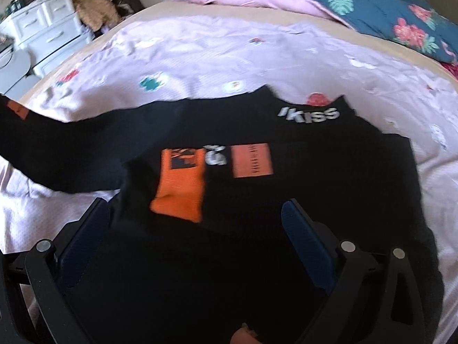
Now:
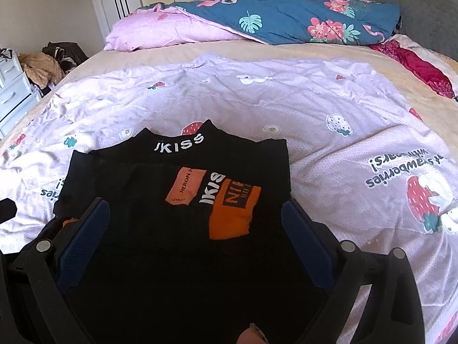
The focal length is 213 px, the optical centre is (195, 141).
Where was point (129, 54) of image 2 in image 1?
[202, 6]
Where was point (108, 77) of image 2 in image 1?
[192, 20]
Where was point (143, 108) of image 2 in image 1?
[248, 61]
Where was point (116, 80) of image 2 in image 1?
[203, 26]
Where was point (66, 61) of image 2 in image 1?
[122, 8]
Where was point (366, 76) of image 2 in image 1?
[448, 94]
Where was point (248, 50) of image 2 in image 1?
[338, 31]
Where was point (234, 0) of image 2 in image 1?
out of view
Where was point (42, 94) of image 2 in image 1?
[94, 36]
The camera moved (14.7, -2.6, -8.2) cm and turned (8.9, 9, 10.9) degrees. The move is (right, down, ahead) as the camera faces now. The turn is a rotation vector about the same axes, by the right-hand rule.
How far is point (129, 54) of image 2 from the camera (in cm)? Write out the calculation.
In image 1: (202, 6)
Lens distortion: too large to triangulate
Depth by eye ≈ 112.4 cm
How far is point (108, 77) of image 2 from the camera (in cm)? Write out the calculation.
In image 1: (192, 20)
Lens distortion: too large to triangulate
Depth by eye ≈ 67.7 cm
